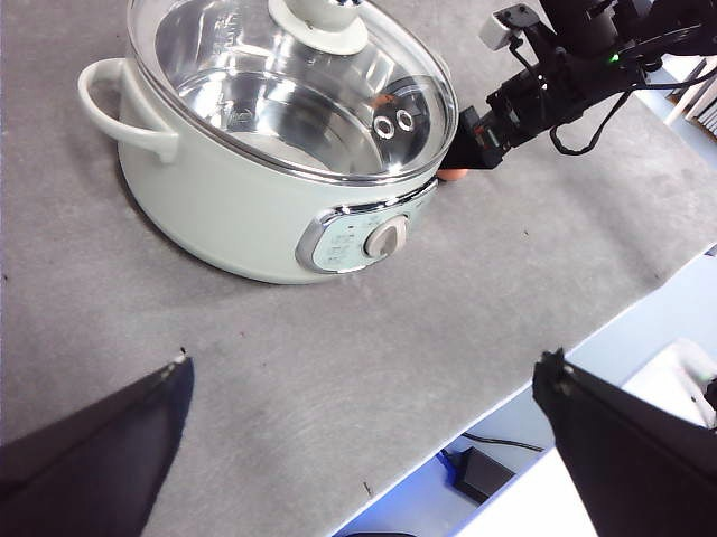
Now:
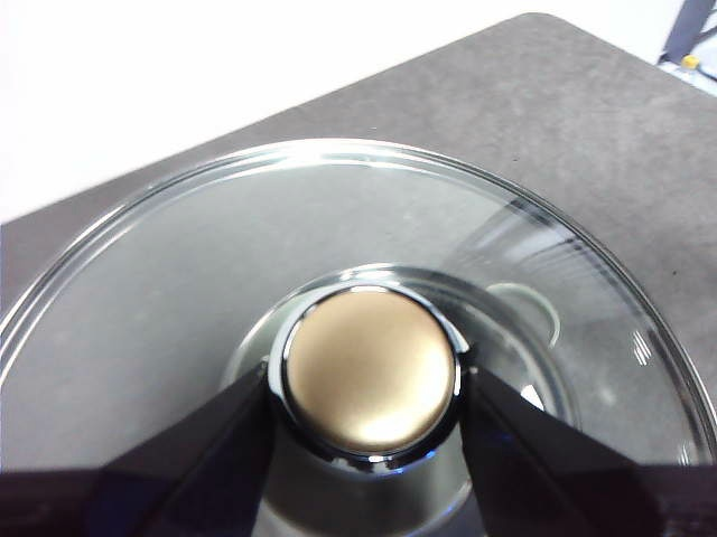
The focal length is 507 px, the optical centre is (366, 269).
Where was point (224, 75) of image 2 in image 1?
out of view
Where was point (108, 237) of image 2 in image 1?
out of view
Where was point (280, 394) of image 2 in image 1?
moved
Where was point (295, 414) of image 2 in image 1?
moved
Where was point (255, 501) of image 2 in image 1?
on the gripper
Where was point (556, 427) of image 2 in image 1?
on the gripper
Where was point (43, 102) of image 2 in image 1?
out of view
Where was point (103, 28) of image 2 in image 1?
out of view
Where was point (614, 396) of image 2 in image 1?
out of view
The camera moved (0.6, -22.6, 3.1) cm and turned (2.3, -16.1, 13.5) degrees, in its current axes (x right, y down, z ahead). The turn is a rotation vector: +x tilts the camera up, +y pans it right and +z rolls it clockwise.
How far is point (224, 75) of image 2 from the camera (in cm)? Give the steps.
Same point in image 1: out of view, so can't triangulate
Depth ≈ 69.0 cm
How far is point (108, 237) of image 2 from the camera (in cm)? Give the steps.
Same point in image 1: out of view, so can't triangulate
Depth ≈ 17.7 cm
